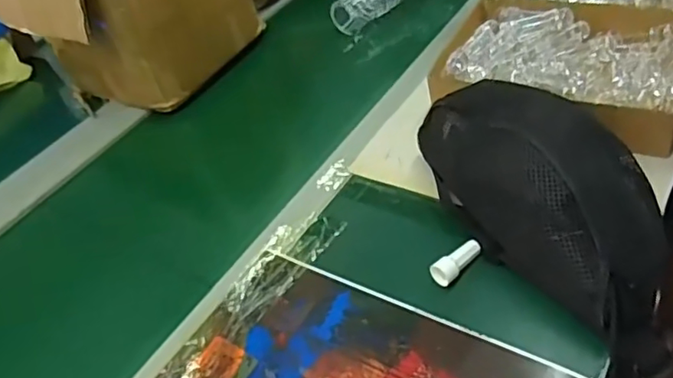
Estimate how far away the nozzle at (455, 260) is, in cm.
51.2
